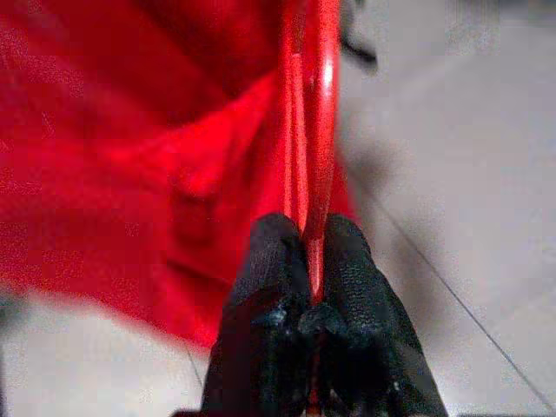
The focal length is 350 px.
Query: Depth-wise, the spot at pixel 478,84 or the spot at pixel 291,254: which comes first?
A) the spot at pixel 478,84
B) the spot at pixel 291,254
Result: B) the spot at pixel 291,254
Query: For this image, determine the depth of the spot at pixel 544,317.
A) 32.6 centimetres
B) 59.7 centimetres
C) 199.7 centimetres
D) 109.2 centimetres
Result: B) 59.7 centimetres
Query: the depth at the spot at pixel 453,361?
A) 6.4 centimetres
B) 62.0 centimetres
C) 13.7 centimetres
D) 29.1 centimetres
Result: B) 62.0 centimetres
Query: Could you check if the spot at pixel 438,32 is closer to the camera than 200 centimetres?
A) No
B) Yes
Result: B) Yes
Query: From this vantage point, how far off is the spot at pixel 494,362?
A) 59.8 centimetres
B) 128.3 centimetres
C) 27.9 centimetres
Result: A) 59.8 centimetres
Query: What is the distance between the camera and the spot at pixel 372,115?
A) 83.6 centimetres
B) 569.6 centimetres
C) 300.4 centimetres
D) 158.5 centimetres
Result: A) 83.6 centimetres
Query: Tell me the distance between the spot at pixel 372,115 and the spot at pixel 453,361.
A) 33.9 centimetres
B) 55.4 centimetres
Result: B) 55.4 centimetres
